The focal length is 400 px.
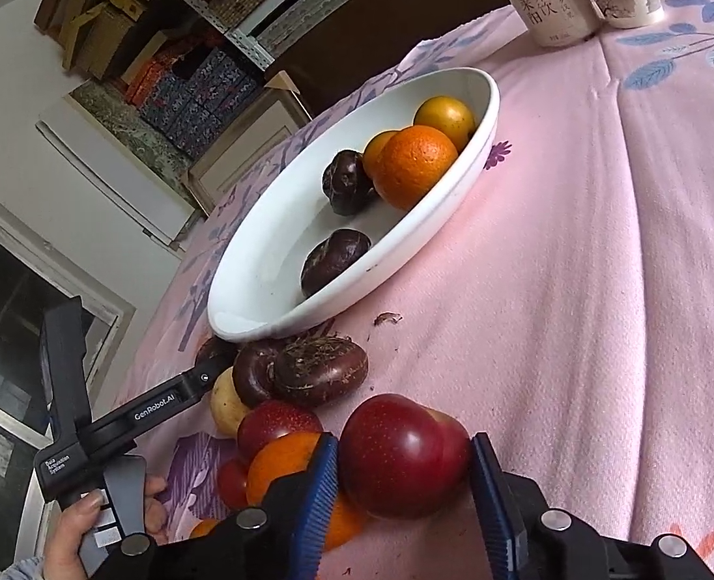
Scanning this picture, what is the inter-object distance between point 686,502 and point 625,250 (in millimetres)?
90

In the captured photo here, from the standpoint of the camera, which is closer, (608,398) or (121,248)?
(608,398)

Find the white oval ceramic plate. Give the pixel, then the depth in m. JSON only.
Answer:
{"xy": [247, 316], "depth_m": 0.274}

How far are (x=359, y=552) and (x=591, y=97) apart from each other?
0.261 metres

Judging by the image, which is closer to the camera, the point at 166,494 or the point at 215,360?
the point at 215,360

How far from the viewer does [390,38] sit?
3.207ft

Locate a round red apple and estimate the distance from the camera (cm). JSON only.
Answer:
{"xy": [404, 453], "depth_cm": 10.2}

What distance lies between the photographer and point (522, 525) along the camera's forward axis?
6.6cm

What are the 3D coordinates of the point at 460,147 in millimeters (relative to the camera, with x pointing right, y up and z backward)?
(59, 86, -222)

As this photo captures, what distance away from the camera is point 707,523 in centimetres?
5.6

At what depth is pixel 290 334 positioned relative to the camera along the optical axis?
0.200 m

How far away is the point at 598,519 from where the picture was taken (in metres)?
0.078

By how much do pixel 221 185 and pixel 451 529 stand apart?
5.051ft

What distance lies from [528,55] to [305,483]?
14.12 inches

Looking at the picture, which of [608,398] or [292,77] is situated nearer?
[608,398]

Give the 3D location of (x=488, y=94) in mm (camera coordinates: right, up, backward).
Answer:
(71, 114, -202)

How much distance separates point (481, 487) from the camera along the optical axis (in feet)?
0.297

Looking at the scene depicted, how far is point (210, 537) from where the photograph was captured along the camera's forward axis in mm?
68

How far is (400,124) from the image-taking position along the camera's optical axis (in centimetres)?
32.4
